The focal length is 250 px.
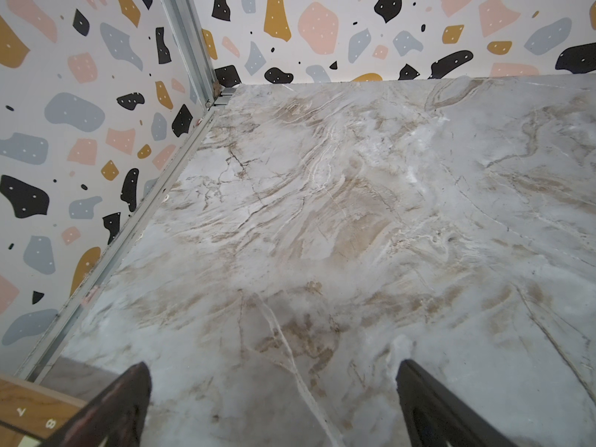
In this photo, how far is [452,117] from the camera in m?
0.327

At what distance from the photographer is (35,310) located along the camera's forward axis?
237 millimetres

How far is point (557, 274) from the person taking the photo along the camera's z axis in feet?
0.642

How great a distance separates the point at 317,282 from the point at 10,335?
306mm

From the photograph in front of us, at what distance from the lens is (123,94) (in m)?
0.322

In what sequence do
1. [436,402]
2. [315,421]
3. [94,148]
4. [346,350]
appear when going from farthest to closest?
[94,148]
[346,350]
[315,421]
[436,402]

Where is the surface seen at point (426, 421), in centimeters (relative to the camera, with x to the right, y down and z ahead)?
(3.9, 5.6, 7.8)

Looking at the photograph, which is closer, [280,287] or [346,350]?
[346,350]

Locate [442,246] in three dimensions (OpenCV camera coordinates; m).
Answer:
(0.117, 0.018, 0.216)

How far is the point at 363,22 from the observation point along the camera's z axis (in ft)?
1.122

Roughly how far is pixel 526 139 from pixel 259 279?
1.014 ft

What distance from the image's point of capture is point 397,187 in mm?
261

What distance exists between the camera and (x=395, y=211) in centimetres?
24.2

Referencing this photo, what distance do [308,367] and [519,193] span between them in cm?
23.5

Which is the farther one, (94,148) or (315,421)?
(94,148)

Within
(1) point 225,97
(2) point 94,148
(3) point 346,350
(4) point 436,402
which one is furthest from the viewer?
(1) point 225,97

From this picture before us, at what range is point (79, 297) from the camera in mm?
221

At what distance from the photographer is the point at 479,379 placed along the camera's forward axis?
0.158 metres

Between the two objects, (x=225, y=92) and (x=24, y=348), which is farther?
(x=225, y=92)

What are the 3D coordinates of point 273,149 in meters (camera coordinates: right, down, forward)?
(-0.033, -0.089, 0.322)

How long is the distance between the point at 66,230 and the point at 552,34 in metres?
0.600

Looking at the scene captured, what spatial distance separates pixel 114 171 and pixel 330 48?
338 millimetres

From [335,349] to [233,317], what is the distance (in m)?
0.079
